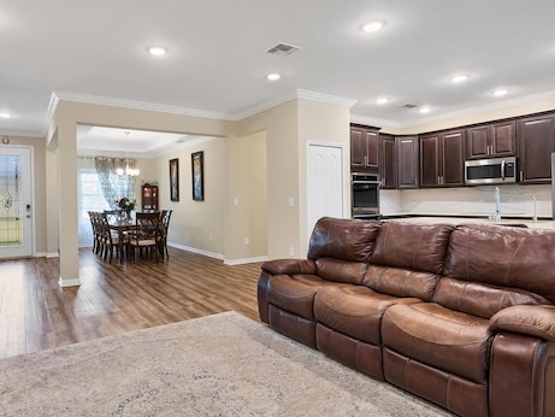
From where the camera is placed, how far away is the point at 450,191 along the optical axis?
24.1 ft

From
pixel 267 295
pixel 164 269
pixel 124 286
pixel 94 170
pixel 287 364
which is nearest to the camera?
pixel 287 364

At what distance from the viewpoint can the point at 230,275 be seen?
234 inches

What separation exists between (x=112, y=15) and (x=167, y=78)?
1625 mm

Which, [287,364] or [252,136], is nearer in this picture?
[287,364]

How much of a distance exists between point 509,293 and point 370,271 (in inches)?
39.3

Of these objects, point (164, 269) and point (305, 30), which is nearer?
point (305, 30)

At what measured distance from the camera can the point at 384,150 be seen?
7244 millimetres

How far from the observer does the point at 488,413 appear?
1988 mm

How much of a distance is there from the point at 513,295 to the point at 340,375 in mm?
1188

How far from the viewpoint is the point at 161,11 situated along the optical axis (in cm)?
293

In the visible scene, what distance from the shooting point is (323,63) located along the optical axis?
4317 mm

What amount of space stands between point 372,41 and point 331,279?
7.78 ft

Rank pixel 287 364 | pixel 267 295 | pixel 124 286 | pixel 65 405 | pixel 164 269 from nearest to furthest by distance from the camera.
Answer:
pixel 65 405
pixel 287 364
pixel 267 295
pixel 124 286
pixel 164 269

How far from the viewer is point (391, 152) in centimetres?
736

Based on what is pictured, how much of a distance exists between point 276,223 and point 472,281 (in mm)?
3511

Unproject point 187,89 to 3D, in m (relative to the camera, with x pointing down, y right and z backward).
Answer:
(-1.66, -1.28, -5.05)

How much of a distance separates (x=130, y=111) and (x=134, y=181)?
204 inches

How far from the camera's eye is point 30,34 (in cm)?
316

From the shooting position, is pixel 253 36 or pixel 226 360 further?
pixel 253 36

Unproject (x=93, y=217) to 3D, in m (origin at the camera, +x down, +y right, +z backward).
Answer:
(0.21, -4.23, -8.08)

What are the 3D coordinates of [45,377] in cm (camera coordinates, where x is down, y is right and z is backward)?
(118, -162, -245)

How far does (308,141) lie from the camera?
550 cm
